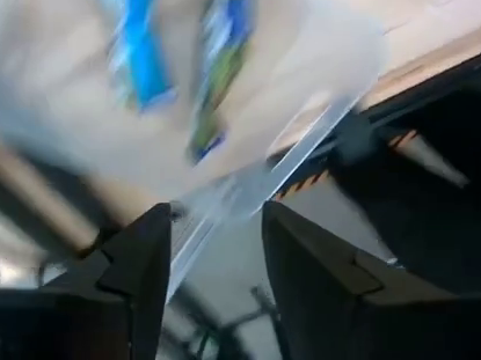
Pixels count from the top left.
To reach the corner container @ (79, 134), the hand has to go left.
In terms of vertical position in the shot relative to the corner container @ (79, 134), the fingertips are further down.
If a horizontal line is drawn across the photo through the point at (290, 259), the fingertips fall above it.
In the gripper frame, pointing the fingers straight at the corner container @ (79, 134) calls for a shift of 94 millimeters to the left and 30 millimeters down.
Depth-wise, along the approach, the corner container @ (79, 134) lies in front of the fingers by 186 millimeters.
